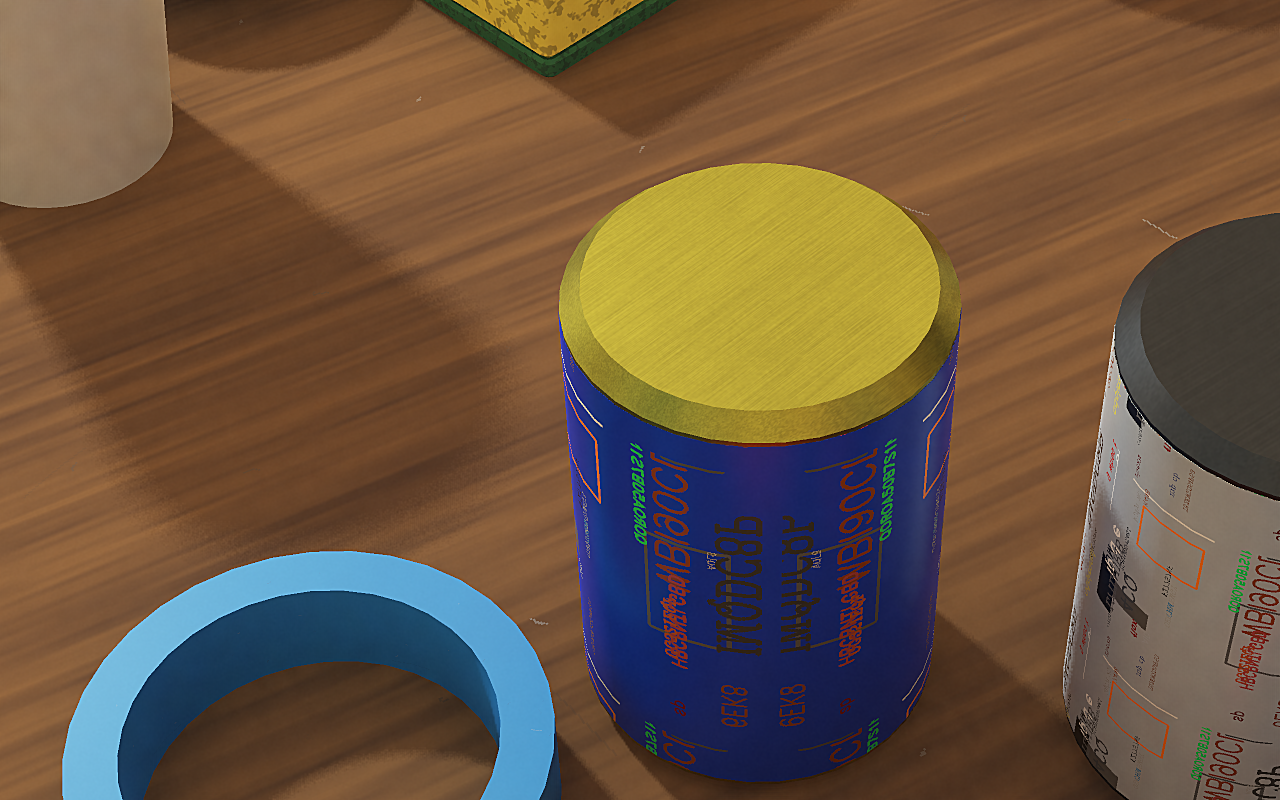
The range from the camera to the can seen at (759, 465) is 42.8 centimetres.
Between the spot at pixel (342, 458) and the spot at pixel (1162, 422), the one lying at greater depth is the spot at pixel (342, 458).
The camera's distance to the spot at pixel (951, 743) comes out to 50.7 centimetres.
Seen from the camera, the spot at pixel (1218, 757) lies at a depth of 46.5 centimetres.
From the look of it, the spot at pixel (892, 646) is 48.0 centimetres from the camera.
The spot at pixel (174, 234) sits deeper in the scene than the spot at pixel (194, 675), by 11.5 centimetres.
